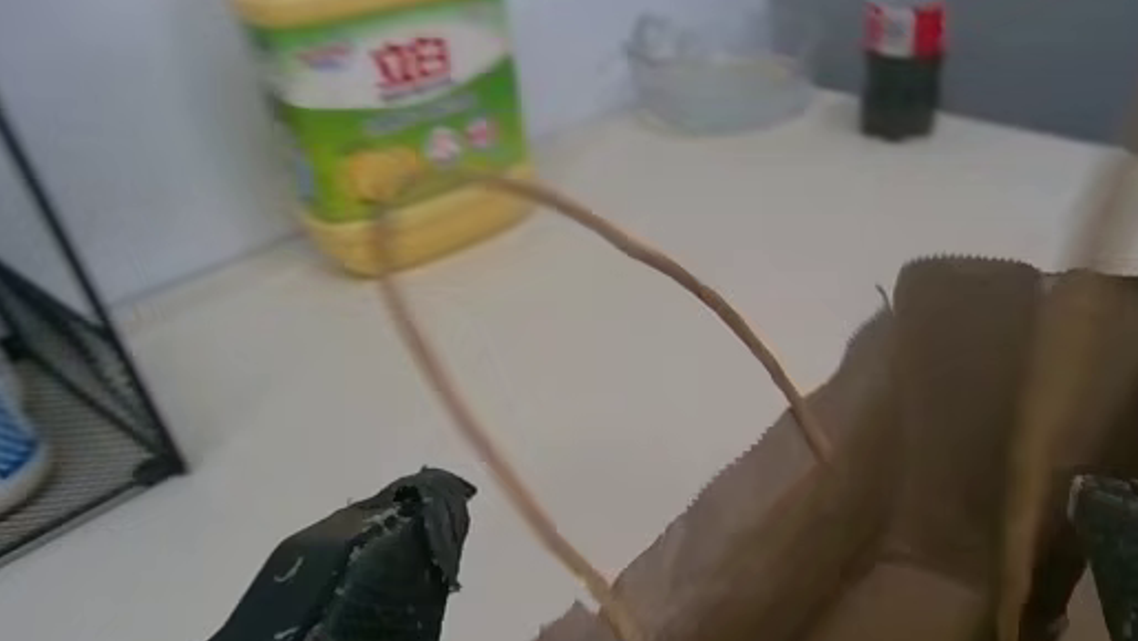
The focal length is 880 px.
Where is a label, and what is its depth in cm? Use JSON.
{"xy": [396, 100], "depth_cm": 47.4}
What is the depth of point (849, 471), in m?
0.163
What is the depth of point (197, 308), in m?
0.509
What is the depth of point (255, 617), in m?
0.069
